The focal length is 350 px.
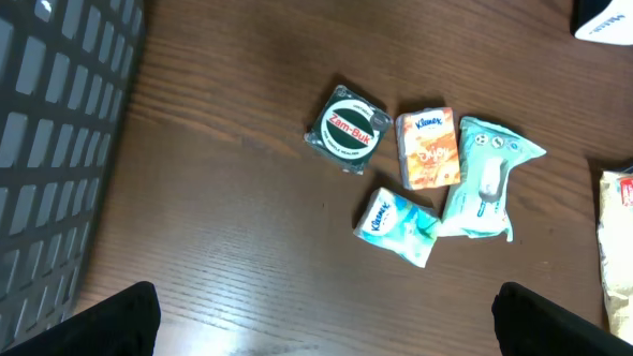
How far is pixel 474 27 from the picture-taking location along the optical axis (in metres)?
0.36

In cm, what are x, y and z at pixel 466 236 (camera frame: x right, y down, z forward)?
(15.8, 6.2, 36.4)

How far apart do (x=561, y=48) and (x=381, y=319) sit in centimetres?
35.3

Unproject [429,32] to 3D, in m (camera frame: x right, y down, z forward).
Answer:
(0.117, -0.150, 0.358)

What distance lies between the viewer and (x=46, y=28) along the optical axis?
167mm

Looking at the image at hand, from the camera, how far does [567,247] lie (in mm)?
378

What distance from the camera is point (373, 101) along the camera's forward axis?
13.83 inches

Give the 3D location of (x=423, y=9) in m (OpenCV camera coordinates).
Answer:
(0.110, -0.175, 0.357)

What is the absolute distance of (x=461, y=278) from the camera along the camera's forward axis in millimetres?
364

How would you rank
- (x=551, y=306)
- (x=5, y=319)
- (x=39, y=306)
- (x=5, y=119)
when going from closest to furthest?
(x=551, y=306)
(x=5, y=119)
(x=5, y=319)
(x=39, y=306)

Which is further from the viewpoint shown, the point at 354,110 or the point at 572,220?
the point at 572,220

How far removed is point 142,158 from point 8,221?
0.16 metres

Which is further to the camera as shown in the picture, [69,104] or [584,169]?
[584,169]

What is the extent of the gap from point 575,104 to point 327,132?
0.29 m

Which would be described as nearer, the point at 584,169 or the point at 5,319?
the point at 5,319

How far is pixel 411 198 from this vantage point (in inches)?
14.02

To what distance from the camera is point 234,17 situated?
33.5 cm

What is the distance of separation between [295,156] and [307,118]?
3.9 centimetres

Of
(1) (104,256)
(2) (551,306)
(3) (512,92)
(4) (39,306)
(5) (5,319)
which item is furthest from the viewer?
(3) (512,92)

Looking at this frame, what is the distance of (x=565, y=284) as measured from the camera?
0.38m

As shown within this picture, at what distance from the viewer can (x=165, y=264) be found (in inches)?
12.93

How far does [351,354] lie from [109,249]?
254 mm

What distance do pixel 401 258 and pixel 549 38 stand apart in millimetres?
291
